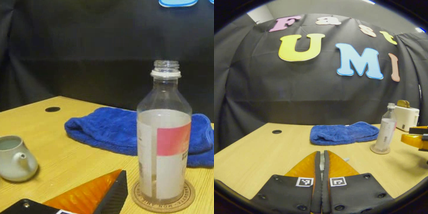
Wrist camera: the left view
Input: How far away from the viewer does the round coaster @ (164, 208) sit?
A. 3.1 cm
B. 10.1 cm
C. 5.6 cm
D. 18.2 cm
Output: D
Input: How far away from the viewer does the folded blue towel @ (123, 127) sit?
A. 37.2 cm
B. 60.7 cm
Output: A
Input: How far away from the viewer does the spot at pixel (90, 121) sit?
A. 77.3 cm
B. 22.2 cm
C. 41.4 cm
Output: C
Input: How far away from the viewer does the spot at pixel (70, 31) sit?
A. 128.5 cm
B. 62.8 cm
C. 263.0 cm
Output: B
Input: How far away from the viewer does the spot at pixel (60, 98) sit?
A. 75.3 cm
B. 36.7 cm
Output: A
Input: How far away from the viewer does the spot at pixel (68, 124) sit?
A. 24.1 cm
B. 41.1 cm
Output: B
